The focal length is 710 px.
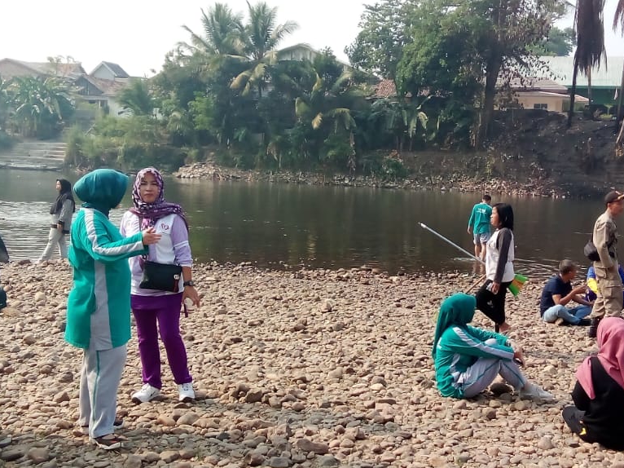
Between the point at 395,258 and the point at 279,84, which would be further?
the point at 279,84

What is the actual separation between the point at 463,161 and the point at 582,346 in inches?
1346

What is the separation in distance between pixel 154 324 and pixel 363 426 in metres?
1.86

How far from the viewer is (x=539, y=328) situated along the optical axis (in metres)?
9.56

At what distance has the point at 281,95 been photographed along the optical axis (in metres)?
46.8

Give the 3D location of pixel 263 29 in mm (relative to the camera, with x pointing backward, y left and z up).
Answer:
(-47462, 3195, 13567)

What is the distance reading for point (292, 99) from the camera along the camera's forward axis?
46.5 metres

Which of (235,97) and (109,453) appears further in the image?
(235,97)

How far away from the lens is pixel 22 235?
20508 mm

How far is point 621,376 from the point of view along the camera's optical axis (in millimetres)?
4854

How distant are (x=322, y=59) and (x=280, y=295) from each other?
34.2m

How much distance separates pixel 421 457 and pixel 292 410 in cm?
134

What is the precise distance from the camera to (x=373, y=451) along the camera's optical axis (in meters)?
5.02

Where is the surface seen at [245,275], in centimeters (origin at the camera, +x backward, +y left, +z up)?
(-1551, 142, -88)

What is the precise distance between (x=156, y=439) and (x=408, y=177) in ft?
124

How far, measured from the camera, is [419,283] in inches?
592

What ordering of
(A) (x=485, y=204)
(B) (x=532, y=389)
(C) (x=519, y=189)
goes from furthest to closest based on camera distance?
(C) (x=519, y=189)
(A) (x=485, y=204)
(B) (x=532, y=389)

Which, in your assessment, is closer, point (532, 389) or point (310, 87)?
point (532, 389)

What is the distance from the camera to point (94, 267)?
4778 millimetres

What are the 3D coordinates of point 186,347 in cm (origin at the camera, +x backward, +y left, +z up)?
(-840, 144, -131)

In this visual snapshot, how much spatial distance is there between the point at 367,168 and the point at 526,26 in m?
12.1

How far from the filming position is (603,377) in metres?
4.95

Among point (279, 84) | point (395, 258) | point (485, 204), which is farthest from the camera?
point (279, 84)
